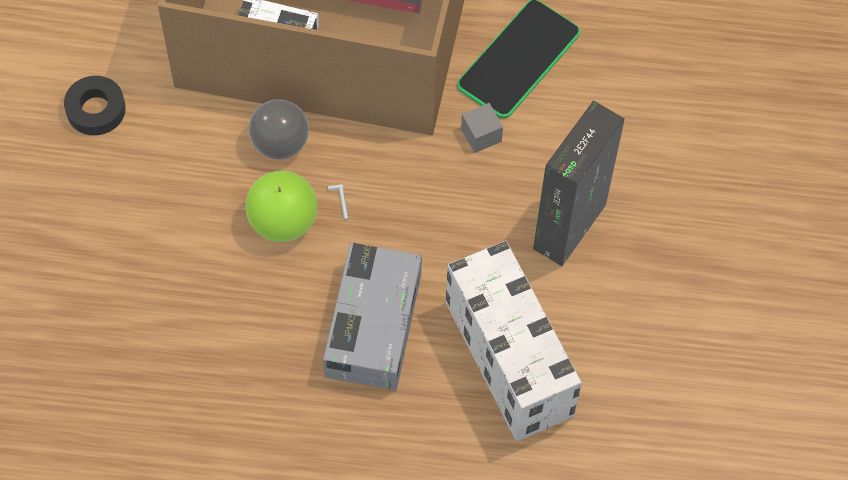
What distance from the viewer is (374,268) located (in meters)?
2.043

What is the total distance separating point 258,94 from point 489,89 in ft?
0.857

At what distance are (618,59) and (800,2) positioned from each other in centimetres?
23.0

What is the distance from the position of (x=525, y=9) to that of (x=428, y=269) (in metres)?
0.348

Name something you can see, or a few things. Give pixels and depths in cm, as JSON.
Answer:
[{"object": "box", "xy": [577, 182], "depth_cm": 192.6}, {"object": "ball", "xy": [278, 129], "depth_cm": 210.1}]

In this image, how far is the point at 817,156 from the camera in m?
2.167

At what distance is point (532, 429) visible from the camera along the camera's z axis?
6.566 feet

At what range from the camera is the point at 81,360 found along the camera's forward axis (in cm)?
204.7

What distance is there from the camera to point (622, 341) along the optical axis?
2066mm

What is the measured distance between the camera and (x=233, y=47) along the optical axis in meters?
2.087

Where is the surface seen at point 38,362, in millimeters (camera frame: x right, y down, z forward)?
(-408, 130, 2046)

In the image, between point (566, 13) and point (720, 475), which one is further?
point (566, 13)

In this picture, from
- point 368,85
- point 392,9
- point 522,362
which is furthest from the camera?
point 392,9

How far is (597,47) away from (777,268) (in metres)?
0.336

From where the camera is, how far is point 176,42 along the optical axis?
82.77 inches

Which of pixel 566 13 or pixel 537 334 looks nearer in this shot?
pixel 537 334

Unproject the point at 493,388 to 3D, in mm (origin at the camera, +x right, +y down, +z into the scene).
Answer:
(73, 155, 2018)

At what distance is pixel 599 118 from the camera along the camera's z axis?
1.958 metres
